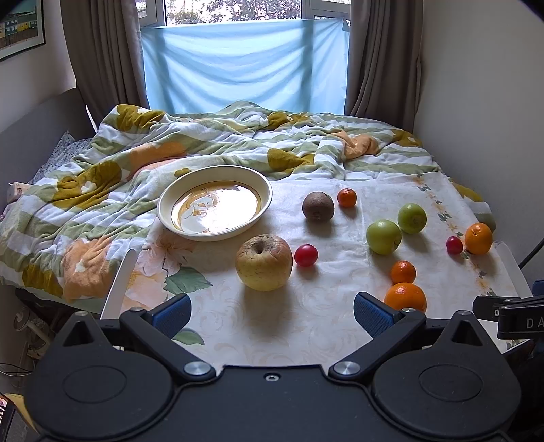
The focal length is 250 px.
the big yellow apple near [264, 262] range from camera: 0.282 m
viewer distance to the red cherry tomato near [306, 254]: 0.336 m
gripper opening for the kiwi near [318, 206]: 0.051 m
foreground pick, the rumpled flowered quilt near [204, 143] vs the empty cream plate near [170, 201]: The empty cream plate
